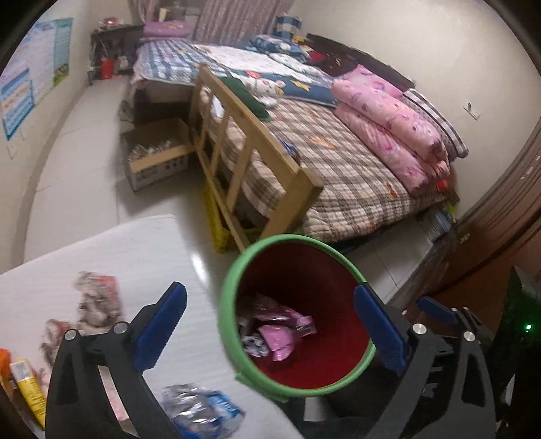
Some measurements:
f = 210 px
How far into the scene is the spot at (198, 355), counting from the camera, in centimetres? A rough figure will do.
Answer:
Around 21 cm.
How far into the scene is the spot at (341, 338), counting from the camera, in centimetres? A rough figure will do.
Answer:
Around 33 cm.
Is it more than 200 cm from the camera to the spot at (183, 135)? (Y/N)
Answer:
N.
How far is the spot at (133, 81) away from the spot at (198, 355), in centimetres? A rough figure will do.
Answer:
Around 103 cm.
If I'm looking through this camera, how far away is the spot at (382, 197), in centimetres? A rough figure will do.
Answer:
Around 65 cm.
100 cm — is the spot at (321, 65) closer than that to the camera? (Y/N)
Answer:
N.
